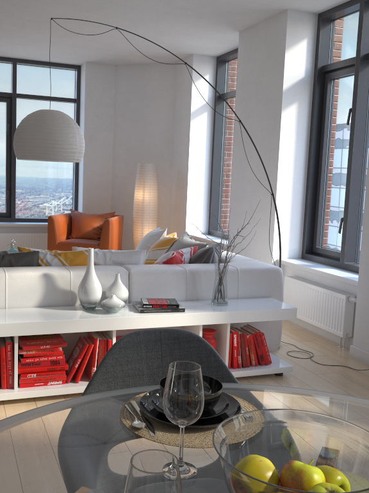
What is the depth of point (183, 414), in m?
1.10
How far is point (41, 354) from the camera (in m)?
3.51
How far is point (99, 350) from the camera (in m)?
3.64
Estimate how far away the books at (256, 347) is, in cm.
406.0
